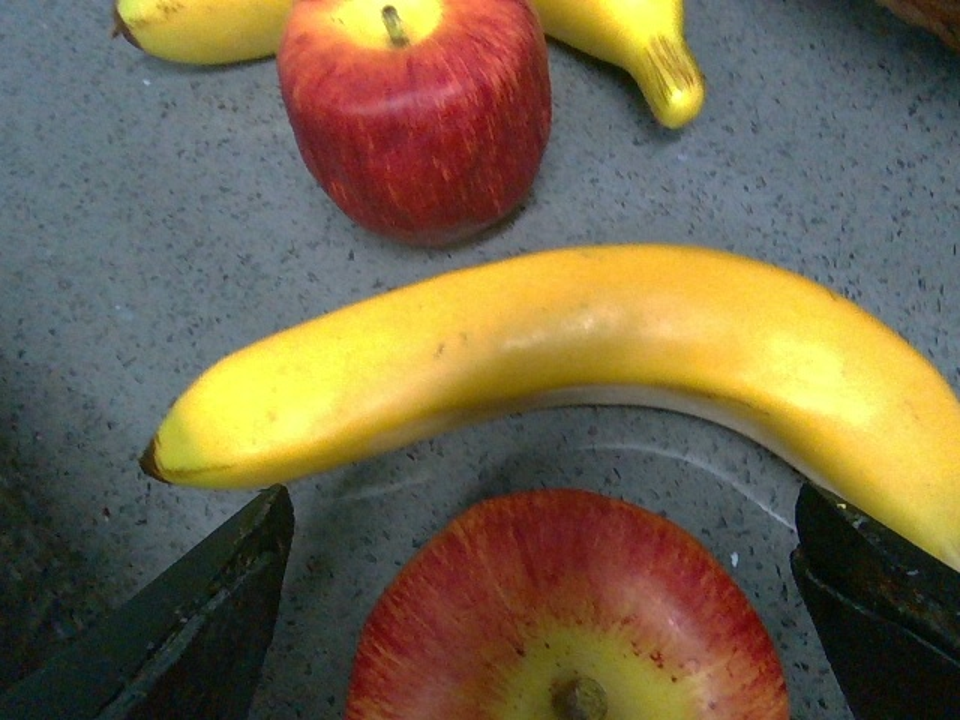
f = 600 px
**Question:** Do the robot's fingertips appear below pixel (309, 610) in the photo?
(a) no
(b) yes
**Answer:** a

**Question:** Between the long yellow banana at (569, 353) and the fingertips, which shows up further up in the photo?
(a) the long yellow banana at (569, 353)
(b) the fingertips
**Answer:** a

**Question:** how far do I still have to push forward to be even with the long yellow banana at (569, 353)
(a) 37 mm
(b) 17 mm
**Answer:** a

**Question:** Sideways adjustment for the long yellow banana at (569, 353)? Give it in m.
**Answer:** 0.011 m to the right.

